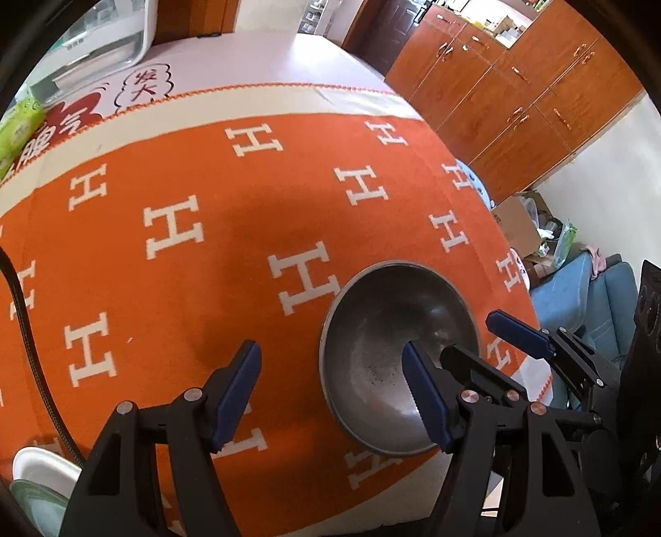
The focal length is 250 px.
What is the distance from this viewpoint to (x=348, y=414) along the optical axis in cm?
12.0

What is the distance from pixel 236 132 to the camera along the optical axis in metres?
0.210

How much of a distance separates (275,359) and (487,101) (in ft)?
5.773

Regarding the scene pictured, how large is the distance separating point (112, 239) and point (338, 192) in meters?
0.198

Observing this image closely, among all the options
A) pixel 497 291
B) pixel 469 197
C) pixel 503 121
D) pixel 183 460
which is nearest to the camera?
pixel 183 460

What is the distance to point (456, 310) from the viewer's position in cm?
15.2

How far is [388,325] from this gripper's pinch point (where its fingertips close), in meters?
0.044

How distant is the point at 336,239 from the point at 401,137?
0.674 ft

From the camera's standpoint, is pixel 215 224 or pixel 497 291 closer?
pixel 215 224

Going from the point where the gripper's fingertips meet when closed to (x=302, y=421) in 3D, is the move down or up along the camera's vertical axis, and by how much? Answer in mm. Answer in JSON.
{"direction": "down", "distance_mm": 57}

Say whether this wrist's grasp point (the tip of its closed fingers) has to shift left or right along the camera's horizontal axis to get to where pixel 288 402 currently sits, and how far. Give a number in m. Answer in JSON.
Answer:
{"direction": "left", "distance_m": 0.026}

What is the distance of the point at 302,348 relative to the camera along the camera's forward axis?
0.165 meters

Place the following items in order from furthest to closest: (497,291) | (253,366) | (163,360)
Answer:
(497,291)
(163,360)
(253,366)

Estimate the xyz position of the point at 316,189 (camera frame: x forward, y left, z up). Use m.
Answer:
(0.214, 0.011, 0.080)

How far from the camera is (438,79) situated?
4.009 feet

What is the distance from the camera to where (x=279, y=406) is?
146mm

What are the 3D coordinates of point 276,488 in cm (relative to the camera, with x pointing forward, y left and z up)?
(12.4, 3.5, -13.7)

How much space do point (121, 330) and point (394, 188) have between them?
0.273m

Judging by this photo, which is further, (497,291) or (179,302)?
(497,291)

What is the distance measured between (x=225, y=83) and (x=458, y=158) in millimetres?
1644

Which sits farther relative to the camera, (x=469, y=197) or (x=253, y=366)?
(x=469, y=197)

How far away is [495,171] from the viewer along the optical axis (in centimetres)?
121.6

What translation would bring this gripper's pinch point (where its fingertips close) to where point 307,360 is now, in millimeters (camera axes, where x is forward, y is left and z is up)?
(33, 14, -19)

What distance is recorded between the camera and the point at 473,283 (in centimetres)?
24.0

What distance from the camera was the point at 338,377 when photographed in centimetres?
12.8

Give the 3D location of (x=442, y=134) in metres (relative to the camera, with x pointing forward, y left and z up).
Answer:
(1.423, -0.789, 1.013)

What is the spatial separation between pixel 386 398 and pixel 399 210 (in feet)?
0.576
